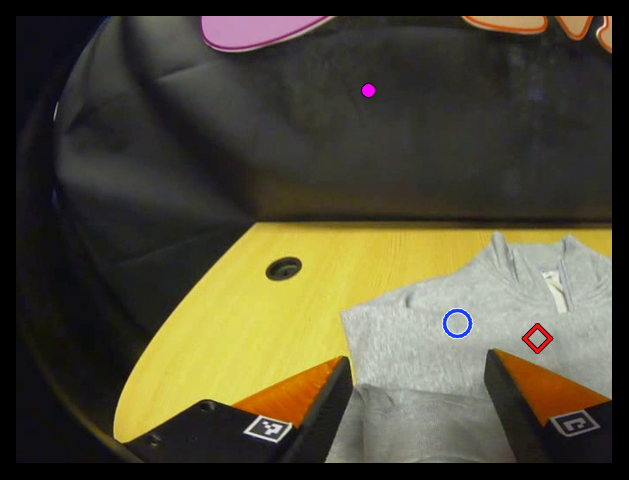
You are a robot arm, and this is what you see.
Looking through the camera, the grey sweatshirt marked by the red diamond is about 7 inches away.
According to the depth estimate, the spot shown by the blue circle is 8 inches from the camera.
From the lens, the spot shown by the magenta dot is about 11 inches away.
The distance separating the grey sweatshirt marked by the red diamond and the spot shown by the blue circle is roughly 3 inches.
